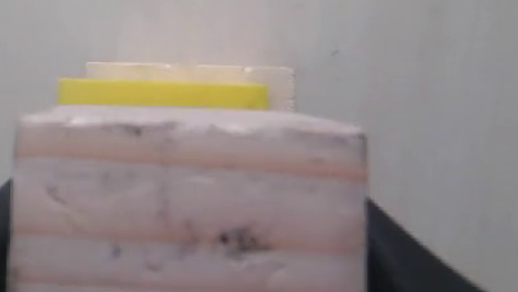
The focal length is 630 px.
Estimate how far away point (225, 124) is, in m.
0.087
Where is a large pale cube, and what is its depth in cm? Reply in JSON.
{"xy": [189, 240], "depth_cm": 8.4}
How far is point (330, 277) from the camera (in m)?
0.084
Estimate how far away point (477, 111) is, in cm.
31.0
